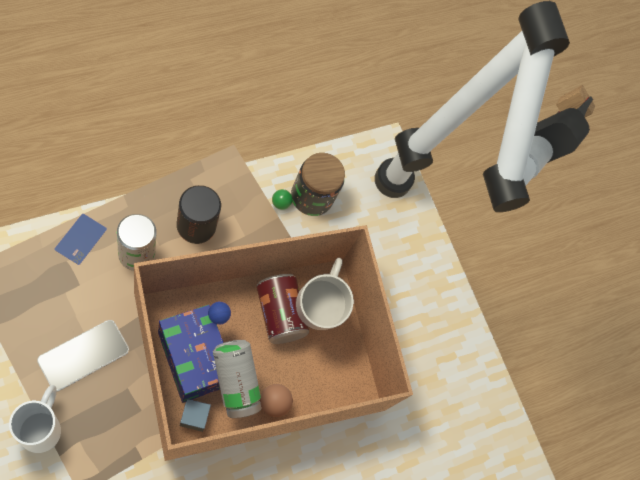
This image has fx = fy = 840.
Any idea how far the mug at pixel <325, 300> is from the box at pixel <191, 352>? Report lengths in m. 0.25 meters.
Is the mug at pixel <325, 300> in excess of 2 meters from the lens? No.
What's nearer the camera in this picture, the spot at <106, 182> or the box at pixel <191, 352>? The box at pixel <191, 352>.
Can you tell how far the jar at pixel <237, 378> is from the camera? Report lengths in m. 1.34 meters.
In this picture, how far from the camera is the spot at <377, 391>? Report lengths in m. 1.53 meters.
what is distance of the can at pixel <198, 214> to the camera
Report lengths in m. 1.47 meters.
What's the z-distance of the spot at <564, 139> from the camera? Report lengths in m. 1.38 meters.
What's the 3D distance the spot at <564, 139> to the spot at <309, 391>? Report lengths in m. 0.62 meters.
